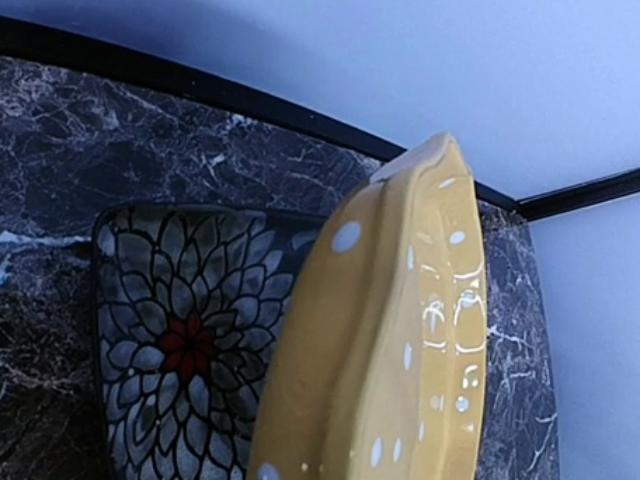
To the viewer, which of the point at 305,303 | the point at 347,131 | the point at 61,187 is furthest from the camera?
the point at 347,131

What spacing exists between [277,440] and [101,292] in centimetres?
10.7

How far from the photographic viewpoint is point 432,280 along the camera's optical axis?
0.20m

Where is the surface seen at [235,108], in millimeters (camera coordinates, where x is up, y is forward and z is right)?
(82, 288, -52)

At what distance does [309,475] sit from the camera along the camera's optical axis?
6.3 centimetres

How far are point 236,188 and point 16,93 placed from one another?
0.12 meters

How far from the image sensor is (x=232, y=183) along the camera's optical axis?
24.6 centimetres

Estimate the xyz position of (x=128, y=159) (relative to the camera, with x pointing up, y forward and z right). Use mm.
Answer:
(37, 201, -85)

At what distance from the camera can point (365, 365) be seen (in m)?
0.07

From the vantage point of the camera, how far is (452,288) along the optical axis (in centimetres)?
20.8

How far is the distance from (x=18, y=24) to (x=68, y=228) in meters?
0.10

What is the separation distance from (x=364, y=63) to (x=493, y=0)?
9.2cm

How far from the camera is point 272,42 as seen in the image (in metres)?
0.26

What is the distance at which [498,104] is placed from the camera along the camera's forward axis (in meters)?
0.38

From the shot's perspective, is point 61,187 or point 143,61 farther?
point 143,61

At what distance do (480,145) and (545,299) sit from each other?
0.39 metres

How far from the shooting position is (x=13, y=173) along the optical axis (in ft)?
0.52

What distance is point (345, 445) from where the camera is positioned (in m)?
0.06

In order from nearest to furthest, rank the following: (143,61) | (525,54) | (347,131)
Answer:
(143,61), (525,54), (347,131)

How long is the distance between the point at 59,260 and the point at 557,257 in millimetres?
745

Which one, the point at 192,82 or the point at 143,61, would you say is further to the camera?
the point at 192,82

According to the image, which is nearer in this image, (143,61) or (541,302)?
(143,61)

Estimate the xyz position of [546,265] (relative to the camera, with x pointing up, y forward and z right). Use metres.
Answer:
(-0.039, 0.736, 0.375)
